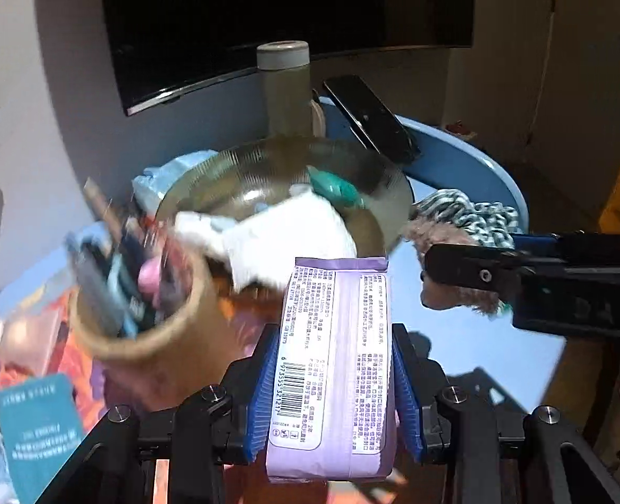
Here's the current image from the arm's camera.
Distance from camera: which is greater, the surface at <162, 138> or the surface at <366, 178>? Answer: the surface at <162, 138>
Please identify which of the surface at <311, 369> and the surface at <417, 29> is nearest the camera. Answer: the surface at <311, 369>
Estimate depth: the surface at <235, 271>. Measure in cm. Answer: 28.9 centimetres
how far away is the surface at <132, 199> from the camera in this shot
Measure in cm. Answer: 47.8 centimetres
What's the camera's distance to the surface at <388, 37> in cm? Answer: 53.6 centimetres
